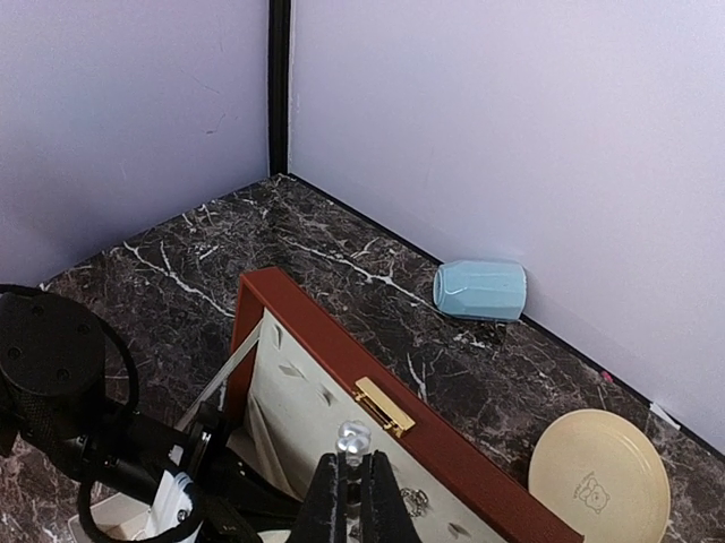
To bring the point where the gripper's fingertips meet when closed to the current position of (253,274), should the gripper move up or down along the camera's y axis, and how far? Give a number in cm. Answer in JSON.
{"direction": "up", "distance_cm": 5.1}

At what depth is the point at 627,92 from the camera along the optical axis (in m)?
0.32

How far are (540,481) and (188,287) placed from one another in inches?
19.85

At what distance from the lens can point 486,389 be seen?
0.43m

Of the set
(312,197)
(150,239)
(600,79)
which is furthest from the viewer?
(312,197)

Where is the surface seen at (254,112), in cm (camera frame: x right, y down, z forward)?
(-19.4, -31.8, 71.1)

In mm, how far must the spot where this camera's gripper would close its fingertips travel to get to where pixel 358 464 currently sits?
4

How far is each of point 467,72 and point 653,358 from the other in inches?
18.22

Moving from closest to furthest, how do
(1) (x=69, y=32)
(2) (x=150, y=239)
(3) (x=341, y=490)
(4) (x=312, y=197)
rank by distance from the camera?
(3) (x=341, y=490)
(1) (x=69, y=32)
(2) (x=150, y=239)
(4) (x=312, y=197)

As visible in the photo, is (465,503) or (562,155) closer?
(465,503)

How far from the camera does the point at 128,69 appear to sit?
47.8cm

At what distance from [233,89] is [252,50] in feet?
0.27

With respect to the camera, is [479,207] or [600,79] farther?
[479,207]

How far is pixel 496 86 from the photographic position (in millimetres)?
430

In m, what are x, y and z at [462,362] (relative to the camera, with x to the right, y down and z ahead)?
(0.137, 0.112, 0.461)

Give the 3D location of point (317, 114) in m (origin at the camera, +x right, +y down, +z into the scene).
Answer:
(-0.064, -0.292, 0.679)

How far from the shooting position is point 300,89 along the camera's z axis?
67.8 centimetres

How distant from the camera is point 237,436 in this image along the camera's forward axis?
12.27 inches

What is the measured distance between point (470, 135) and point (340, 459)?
1.608 ft

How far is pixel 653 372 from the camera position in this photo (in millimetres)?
422

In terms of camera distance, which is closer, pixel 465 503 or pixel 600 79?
pixel 465 503

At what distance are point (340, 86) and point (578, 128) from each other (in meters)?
0.39

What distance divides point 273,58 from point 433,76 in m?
0.34

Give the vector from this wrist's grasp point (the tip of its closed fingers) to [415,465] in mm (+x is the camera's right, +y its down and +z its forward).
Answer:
(30, 41, 75)

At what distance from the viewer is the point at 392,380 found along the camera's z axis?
0.616ft

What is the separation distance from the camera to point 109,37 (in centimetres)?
42.4

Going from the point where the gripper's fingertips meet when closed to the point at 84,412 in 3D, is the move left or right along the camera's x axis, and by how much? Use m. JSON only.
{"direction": "left", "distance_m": 0.129}
